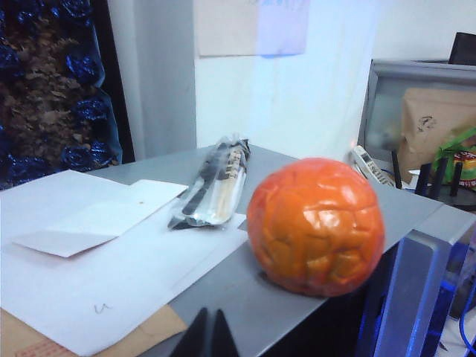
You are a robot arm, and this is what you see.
Q: sideways offset the brown envelope at (22, 341) vs gripper
Round it. Tell me briefly.
A: Close to 4 in left.
Q: Along the line the hand is pointing, how far ahead of the fingertips does the orange lie? Round it. Tell me briefly.
A: 3 in or so.
Q: Does the extended centerline of the gripper come within 1 in of the orange?
A: No
